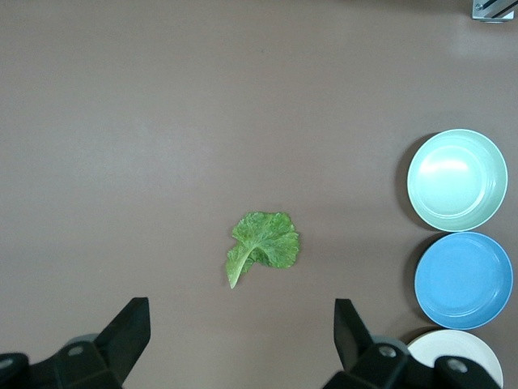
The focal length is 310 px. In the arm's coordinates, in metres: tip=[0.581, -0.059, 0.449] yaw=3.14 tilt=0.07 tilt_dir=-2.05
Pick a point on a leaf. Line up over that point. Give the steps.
Leaf: pixel (267, 237)
Where the gripper would land: (249, 223)
Offset right in the picture ≈ 0.034 m
Offset up in the picture ≈ -0.026 m
Picture right, in the arm's axes = (cos(yaw), sin(yaw)) = (cos(3.14), sin(3.14)) = (-1.000, 0.002)
Picture up, in the arm's axes = (-sin(yaw), cos(yaw)) = (-0.002, -1.000)
Move = offset right × picture right + offset up × picture up = 0.034 × (-1.000, 0.002) + (-0.026) × (-0.002, -1.000) = (-0.034, 0.026) m
New position = tip + move = (0.581, -0.059) + (-0.034, 0.026) = (0.547, -0.033) m
Distance to move = √((-0.034)² + 0.026²) = 0.043 m
Lined up to begin with (within 0.02 m)? 0.043 ≥ 0.02, so no
